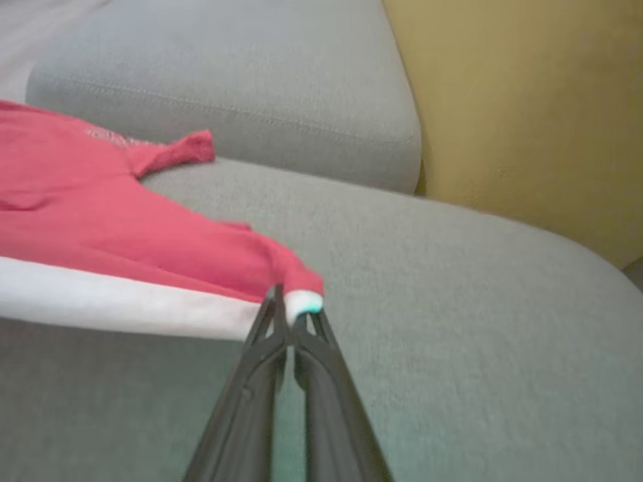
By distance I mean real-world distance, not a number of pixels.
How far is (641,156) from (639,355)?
227mm

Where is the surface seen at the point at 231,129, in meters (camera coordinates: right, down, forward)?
(-0.115, -0.142, 0.424)

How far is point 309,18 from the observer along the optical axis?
62.0cm

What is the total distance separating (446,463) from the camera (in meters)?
0.156

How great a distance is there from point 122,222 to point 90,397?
104mm

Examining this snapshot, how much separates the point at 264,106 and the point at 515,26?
301mm

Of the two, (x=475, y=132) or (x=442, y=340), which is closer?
(x=442, y=340)

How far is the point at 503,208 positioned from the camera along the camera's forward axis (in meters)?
0.441

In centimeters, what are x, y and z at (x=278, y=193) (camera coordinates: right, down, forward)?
(-3.5, -3.8, 26.7)

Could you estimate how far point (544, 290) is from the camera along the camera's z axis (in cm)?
27.5

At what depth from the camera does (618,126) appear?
0.353m

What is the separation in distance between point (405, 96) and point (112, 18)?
1.478 feet

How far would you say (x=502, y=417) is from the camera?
7.14 inches

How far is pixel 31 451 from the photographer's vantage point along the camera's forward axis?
0.362 feet

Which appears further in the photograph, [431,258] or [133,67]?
[133,67]

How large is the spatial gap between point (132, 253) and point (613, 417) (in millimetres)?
304

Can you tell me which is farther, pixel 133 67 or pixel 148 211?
pixel 133 67

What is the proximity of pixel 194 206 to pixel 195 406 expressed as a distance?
0.139m

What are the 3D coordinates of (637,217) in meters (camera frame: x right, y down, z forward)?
(0.384, -0.028, 0.432)

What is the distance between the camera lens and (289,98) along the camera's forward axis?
437 mm

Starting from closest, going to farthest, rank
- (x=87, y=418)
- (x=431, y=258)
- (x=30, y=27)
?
1. (x=87, y=418)
2. (x=431, y=258)
3. (x=30, y=27)

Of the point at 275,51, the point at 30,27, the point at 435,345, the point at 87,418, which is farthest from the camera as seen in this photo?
the point at 30,27

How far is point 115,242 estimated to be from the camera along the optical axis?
175 millimetres
